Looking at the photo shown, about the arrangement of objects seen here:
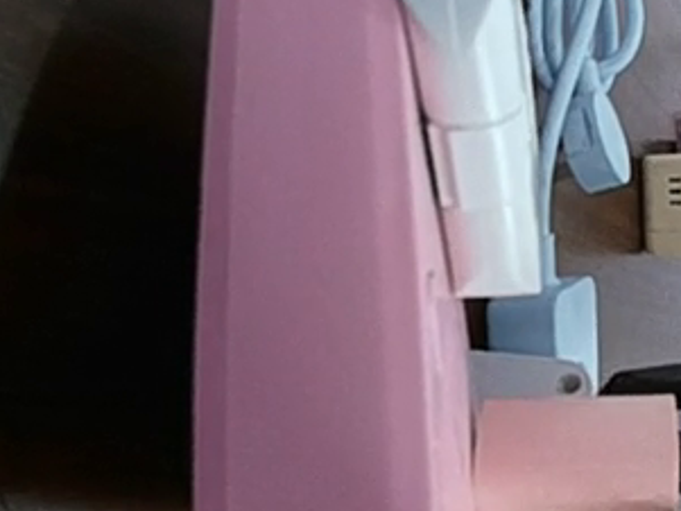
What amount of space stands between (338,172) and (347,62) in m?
0.016

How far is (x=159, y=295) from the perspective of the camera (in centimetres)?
14.8

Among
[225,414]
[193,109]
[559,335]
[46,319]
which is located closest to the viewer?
[225,414]

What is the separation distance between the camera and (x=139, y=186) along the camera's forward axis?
5.63 inches

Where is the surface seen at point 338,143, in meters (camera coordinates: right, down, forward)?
(0.000, -0.014, 0.095)

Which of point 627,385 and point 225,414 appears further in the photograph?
point 627,385

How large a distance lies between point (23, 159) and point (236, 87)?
0.047 meters

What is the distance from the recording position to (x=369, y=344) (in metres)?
0.087

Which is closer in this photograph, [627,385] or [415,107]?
[415,107]

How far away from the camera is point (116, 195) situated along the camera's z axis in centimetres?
13.9

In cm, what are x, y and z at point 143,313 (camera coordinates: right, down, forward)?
(-3.8, 1.1, 14.5)

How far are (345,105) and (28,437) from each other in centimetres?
8.0

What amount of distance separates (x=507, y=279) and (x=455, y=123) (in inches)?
1.09

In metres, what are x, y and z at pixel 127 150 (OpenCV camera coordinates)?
(-0.041, -0.020, 0.141)

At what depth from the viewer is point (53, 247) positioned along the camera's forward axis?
128 millimetres

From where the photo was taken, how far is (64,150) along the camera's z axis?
13.0 centimetres

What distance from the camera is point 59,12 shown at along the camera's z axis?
127mm

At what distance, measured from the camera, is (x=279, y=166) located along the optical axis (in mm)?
96

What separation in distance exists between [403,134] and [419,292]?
0.021 m

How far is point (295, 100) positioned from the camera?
0.098 metres

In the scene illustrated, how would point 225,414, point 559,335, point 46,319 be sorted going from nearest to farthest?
point 225,414
point 46,319
point 559,335

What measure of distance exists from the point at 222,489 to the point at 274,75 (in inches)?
2.10

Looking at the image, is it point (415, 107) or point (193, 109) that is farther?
point (193, 109)
